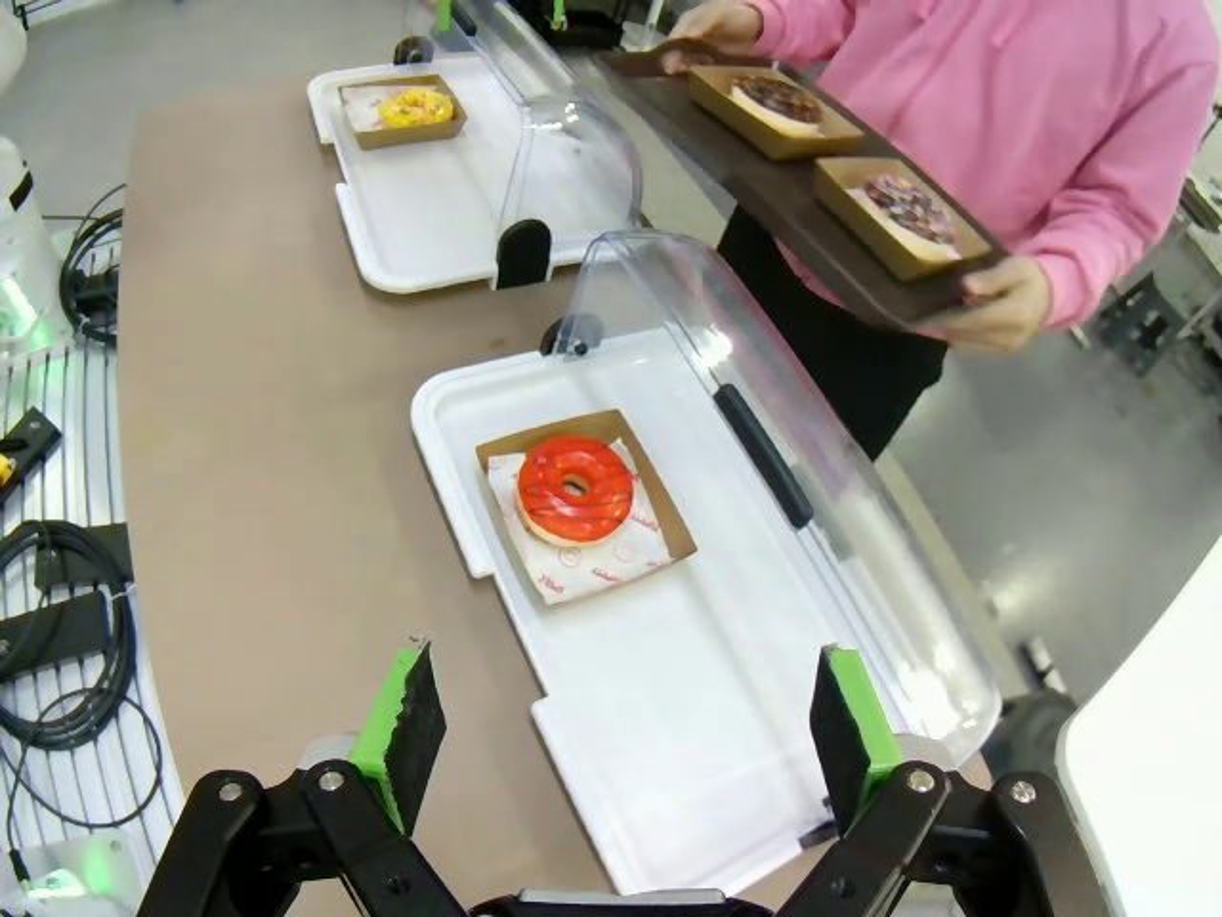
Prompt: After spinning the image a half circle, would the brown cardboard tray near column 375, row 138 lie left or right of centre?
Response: right

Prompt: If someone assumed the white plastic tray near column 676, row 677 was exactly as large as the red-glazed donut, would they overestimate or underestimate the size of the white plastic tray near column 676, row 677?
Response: underestimate

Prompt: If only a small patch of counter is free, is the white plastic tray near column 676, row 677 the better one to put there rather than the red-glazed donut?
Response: no

